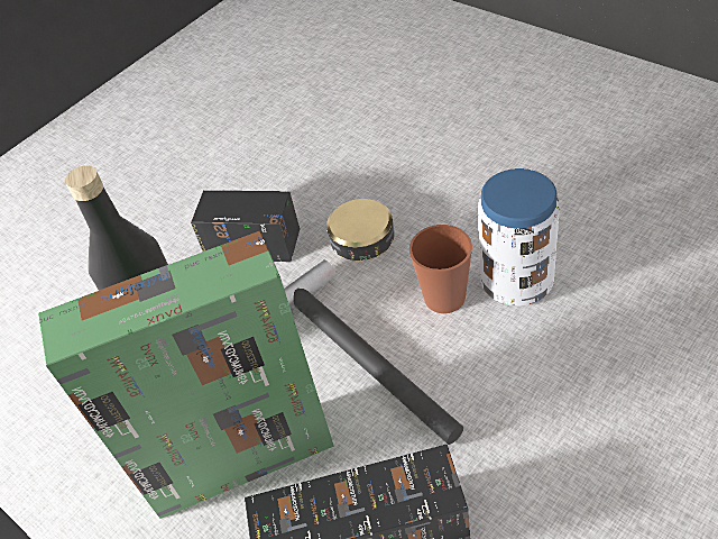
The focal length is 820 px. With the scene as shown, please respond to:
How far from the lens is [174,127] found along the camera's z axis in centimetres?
128.3

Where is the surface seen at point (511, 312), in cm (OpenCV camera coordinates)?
(17.9, 5.1, 96.6)

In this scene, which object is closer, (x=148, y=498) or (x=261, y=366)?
(x=261, y=366)

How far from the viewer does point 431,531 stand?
0.76 meters

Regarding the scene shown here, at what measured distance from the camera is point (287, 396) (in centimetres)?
78.7

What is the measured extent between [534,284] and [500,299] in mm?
47

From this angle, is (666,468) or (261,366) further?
(666,468)

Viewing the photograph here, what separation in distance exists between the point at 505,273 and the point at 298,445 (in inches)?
11.73

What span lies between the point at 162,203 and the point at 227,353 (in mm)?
519

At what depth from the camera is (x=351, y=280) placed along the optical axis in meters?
1.03

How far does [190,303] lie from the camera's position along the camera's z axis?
0.66 metres

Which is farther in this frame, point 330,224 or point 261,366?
point 330,224

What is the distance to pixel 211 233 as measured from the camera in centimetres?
104.4

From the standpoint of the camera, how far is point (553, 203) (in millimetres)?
869

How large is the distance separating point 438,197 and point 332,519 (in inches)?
19.71

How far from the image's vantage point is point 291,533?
2.447 ft

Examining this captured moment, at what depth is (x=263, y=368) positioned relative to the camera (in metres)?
0.74

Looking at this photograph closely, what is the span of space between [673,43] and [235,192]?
0.67m

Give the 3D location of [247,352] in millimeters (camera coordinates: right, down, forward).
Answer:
(-98, 72, 718)

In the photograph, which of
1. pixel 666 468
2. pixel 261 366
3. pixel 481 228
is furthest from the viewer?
pixel 481 228

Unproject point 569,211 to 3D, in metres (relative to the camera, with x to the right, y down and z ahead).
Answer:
(0.271, -0.075, 1.058)

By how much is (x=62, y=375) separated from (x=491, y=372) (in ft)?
1.53

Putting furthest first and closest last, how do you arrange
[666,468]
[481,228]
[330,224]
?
[330,224] → [481,228] → [666,468]
